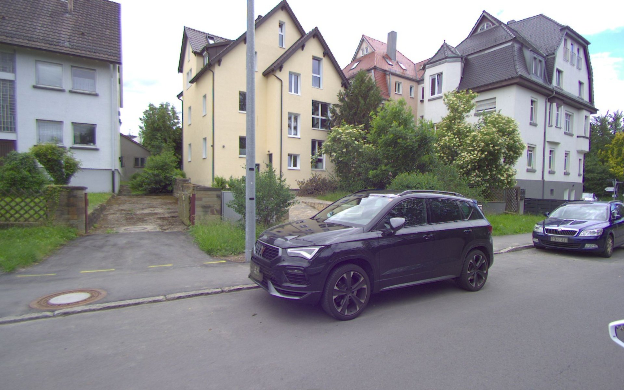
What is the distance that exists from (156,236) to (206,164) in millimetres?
15356

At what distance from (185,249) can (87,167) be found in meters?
13.8

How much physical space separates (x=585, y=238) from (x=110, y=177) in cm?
2079

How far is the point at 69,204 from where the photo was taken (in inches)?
352

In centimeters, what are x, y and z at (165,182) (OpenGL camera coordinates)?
(-913, 86, -1959)

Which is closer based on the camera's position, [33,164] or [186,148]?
[33,164]

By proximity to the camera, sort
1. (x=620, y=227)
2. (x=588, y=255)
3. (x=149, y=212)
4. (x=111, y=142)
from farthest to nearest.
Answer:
(x=111, y=142) > (x=149, y=212) > (x=620, y=227) > (x=588, y=255)

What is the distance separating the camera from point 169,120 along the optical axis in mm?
31361

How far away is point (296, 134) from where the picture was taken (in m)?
23.4

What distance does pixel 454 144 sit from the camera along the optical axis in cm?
1955

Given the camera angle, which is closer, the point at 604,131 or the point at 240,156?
the point at 240,156

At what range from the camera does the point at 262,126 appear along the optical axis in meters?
23.3

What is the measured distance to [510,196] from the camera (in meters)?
22.5

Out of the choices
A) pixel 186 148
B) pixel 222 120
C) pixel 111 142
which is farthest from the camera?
pixel 186 148

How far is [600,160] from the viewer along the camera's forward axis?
40.6m

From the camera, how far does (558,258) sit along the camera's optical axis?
25.4 feet

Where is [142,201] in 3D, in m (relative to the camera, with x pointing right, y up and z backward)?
(-7.67, -0.20, -14.28)

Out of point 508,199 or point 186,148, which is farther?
point 186,148

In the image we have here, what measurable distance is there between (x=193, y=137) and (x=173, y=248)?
802 inches

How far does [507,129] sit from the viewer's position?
18.5m

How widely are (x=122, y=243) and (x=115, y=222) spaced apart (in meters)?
3.67

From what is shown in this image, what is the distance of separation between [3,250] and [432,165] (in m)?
14.9

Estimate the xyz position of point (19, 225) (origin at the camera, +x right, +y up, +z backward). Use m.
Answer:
(-7.05, -0.65, -7.65)
